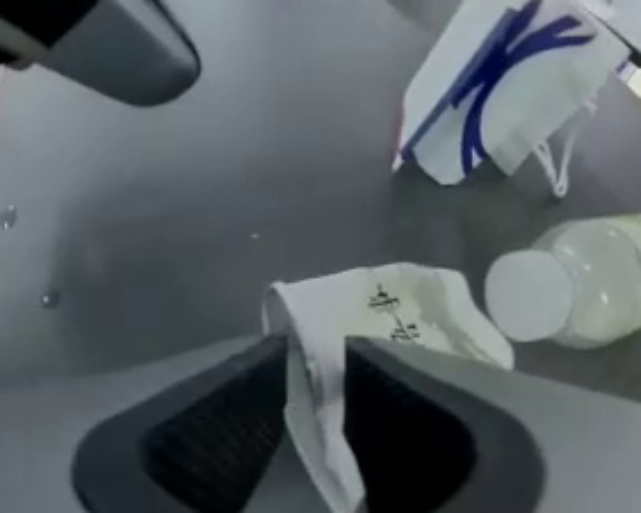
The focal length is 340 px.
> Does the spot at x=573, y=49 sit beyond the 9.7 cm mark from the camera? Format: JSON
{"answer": true}
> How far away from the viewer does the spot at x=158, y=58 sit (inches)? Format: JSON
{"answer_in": 3.1}
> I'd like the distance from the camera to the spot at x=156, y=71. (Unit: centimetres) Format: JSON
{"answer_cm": 8.2}
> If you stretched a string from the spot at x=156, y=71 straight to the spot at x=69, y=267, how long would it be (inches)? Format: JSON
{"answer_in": 4.0}
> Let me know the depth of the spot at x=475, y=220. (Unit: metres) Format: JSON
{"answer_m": 0.206}
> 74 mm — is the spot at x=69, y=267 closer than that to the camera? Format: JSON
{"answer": false}
